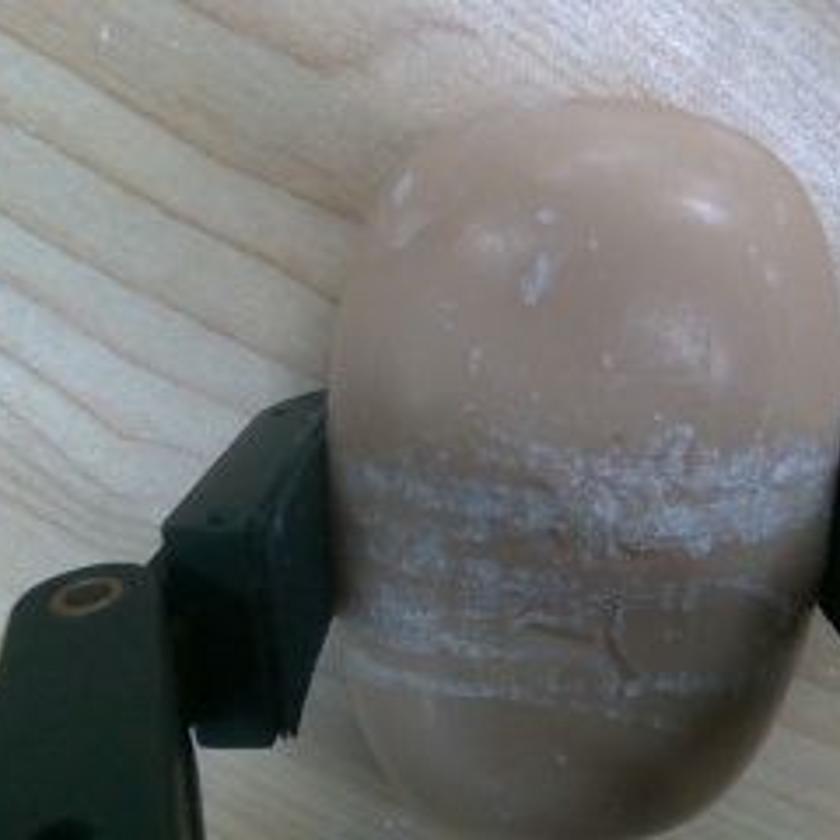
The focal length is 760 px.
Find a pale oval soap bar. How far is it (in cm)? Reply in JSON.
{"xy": [586, 397], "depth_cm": 6.7}
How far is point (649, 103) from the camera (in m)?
0.072
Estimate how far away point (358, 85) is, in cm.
8.7
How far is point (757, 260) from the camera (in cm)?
6.8
